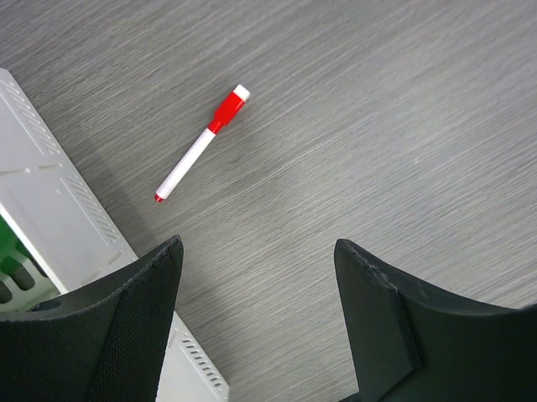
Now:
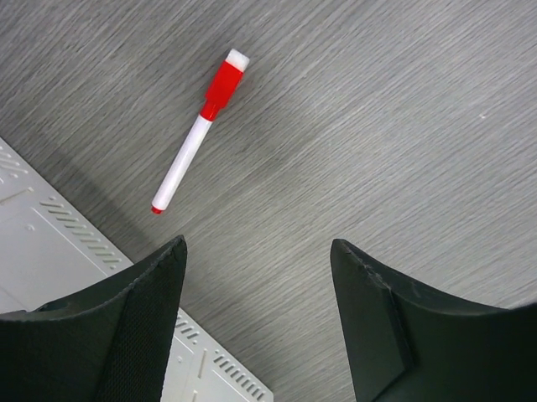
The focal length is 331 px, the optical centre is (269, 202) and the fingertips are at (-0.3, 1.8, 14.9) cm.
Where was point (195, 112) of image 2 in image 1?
[204, 125]
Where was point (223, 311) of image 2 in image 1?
[197, 298]
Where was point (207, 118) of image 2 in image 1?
[212, 131]
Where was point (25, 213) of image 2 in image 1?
[55, 181]
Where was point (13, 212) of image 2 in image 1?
[47, 177]
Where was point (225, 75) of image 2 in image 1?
[231, 102]
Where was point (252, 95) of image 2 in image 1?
[248, 120]
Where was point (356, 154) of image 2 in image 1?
[321, 176]
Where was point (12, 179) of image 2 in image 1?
[49, 154]
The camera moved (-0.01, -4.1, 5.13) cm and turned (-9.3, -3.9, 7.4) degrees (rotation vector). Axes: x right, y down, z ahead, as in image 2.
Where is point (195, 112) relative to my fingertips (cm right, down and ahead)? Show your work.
Same point in image 1: (204, 125)
Lens distortion: small
Corrected for the turn = (204, 125) rotated by (9.3, 3.9, -7.4) degrees = (211, 75)
Shift in y = 75 - 112 = -37 px
Pixels from centre = 75 - 202 = -127 px
Depth = (focal length * move down - pixels from centre * move ahead) / shift = (331 * (-4.1) - (-127) * 5.13) / (-37) = (-1357.1 - (-651.51)) / (-37) = -705.59 / (-37) = 19.1 cm
Right of the camera = (x - centre x) * depth / focal length = (195 - 269) * 19.1 / 331 = -4.3 cm
Down from the camera = (y - centre y) * depth / focal length = (112 - 202) * 19.1 / 331 = -5.2 cm
From the fingertips = (right, down, depth) - fingertips = (-4.3, -5.2, 19.1) - (-0.3, 1.8, 14.9) = (-4.0, -7.0, 4.2) cm
Between the fingers? no
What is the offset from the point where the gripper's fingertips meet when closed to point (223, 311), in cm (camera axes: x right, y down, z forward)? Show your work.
Same point in image 1: (197, 298)
Lens distortion: small
Corrected for the turn = (197, 298) rotated by (9.3, 3.9, -7.4) degrees = (231, 248)
Shift in y = 248 - 311 = -63 px
Pixels from centre = 248 - 202 = 46 px
Depth = (focal length * move down - pixels from centre * move ahead) / shift = (331 * (-4.1) - 46 * 5.13) / (-63) = (-1357.1 - 235.98) / (-63) = -1593.08 / (-63) = 25.3 cm
Right of the camera = (x - centre x) * depth / focal length = (223 - 269) * 25.3 / 331 = -3.5 cm
Down from the camera = (y - centre y) * depth / focal length = (311 - 202) * 25.3 / 331 = 8.3 cm
From the fingertips = (right, down, depth) - fingertips = (-3.5, 8.3, 25.3) - (-0.3, 1.8, 14.9) = (-3.2, 6.5, 10.4) cm
Between the fingers? no
